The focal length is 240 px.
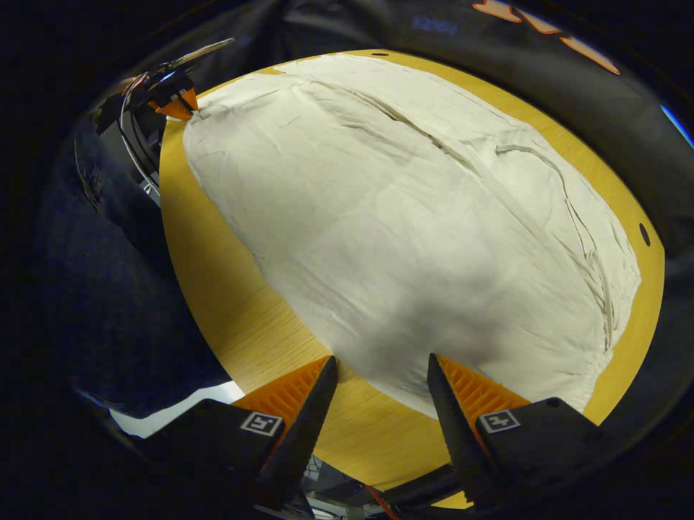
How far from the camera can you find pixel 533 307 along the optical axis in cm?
14.9

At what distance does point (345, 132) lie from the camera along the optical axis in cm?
22.6

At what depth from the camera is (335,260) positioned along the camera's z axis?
17.8cm

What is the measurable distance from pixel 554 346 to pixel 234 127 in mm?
482

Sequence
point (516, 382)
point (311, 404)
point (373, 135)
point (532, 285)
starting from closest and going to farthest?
point (311, 404)
point (516, 382)
point (532, 285)
point (373, 135)

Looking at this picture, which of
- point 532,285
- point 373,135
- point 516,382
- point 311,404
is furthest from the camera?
point 373,135

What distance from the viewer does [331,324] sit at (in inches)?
6.53

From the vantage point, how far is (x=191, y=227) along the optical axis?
0.687 feet

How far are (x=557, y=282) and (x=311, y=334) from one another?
0.229 meters

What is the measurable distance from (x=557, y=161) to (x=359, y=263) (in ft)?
1.138

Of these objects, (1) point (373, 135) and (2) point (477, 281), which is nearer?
(2) point (477, 281)

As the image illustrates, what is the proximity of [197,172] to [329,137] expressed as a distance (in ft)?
0.567

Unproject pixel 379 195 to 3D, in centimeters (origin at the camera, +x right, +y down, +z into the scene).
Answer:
(2.7, -6.4, 19.4)

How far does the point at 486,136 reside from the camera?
224 millimetres

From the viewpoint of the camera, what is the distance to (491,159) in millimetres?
208

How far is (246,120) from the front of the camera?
0.260 m

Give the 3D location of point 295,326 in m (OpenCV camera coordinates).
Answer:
(-0.040, 0.057, 0.168)

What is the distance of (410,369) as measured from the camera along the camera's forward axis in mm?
147

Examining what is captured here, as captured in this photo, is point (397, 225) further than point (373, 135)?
No

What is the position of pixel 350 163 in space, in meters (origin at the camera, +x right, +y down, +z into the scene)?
(0.001, -0.106, 0.209)

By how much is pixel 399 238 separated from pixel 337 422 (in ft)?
0.571

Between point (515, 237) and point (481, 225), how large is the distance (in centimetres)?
3.9
